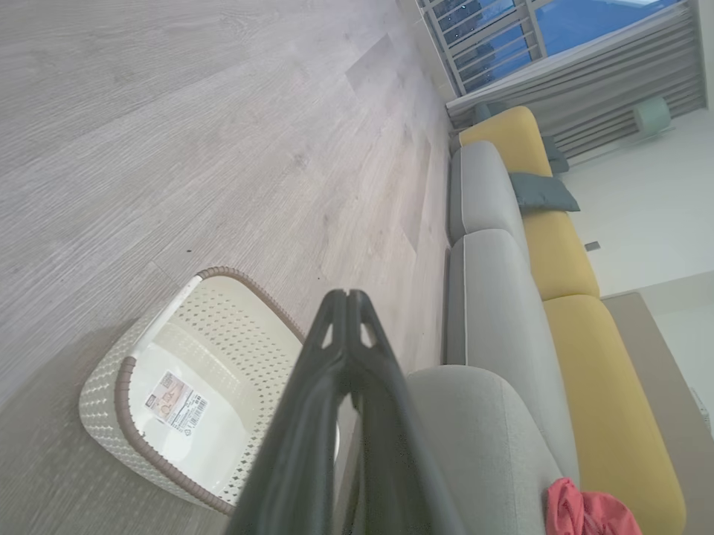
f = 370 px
Say the depth of the surface at (437, 97).
Answer: 3.52 m
What's the z-distance of the surface at (700, 233) from the camera?
Answer: 2.41 m
Which is nearer to us in this shot, the surface at (605, 434) or the surface at (187, 213)?
Answer: the surface at (187, 213)
How far is the surface at (416, 157) away from the surface at (437, 97)?
Answer: 1.78 m
Camera-to-surface at (385, 253) range?
Answer: 1.33 m
Is the surface at (416, 157) or the surface at (448, 79) the nearer one?
Answer: the surface at (416, 157)
Please compute the straight-line distance between the surface at (385, 253) and the surface at (448, 79).
Answer: 3.15 m
